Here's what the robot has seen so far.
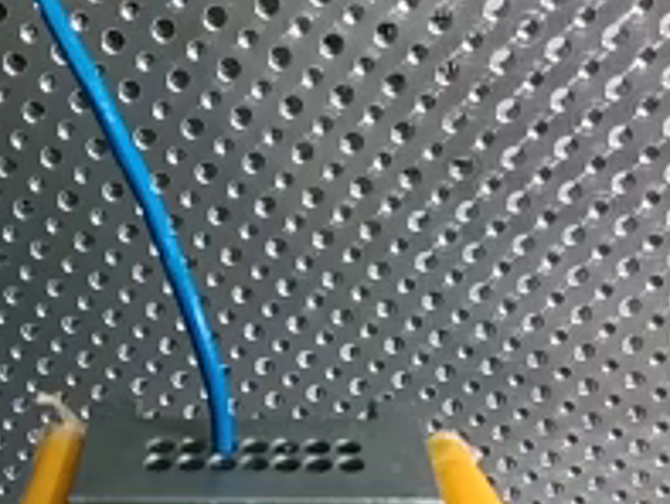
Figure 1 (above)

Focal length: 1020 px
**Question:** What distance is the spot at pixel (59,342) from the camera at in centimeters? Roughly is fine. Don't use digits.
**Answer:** forty-six centimetres

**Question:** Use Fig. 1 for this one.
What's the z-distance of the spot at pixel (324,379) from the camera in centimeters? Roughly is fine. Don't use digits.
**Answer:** forty-seven centimetres

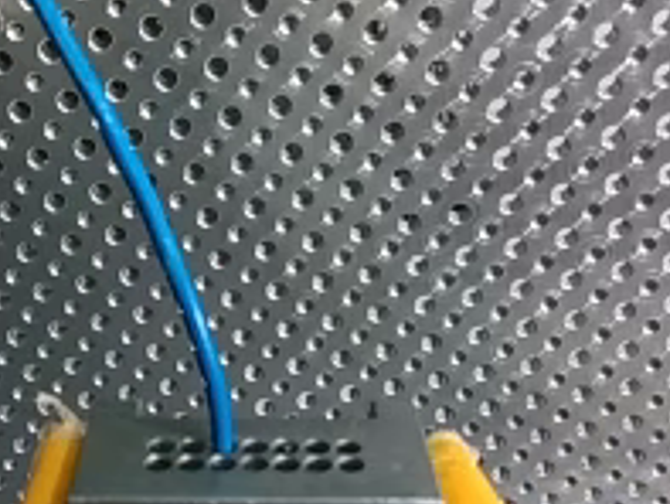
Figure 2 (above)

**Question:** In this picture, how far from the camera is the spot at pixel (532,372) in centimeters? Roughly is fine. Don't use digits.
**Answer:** forty-six centimetres

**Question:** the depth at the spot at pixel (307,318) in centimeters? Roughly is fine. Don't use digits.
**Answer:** forty-four centimetres

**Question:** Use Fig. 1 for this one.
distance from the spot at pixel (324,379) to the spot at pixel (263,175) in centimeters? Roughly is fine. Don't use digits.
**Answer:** eleven centimetres

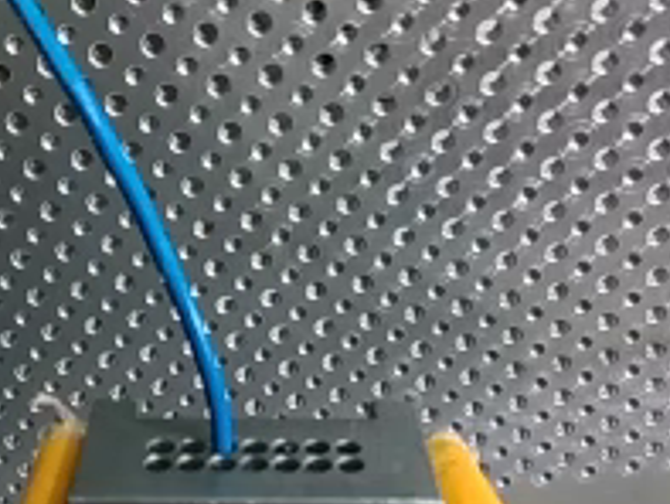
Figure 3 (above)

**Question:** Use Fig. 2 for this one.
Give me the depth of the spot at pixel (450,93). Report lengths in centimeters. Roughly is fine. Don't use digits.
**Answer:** forty centimetres

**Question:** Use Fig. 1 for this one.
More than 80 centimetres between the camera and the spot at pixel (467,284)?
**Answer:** nope

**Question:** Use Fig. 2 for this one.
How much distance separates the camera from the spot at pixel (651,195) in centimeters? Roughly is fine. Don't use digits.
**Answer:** forty-two centimetres

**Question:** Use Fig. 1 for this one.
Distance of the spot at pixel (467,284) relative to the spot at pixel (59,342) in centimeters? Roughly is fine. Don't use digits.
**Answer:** nineteen centimetres

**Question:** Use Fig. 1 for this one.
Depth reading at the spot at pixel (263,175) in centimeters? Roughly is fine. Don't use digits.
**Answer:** forty-two centimetres

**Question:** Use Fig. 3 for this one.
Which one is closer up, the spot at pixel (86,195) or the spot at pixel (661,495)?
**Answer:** the spot at pixel (86,195)

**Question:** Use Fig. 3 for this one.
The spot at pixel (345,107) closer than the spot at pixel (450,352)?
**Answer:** yep

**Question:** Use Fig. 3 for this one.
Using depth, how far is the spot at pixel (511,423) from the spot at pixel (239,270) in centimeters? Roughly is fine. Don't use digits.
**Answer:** fifteen centimetres

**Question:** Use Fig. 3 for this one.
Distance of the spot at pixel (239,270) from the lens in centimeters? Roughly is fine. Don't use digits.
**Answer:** forty-three centimetres

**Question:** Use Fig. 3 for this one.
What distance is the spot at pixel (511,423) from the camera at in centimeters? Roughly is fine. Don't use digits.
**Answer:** forty-nine centimetres

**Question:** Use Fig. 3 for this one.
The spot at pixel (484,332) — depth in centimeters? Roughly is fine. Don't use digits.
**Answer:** forty-six centimetres

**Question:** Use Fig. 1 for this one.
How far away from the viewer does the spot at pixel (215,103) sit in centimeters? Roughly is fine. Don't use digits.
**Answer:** forty centimetres

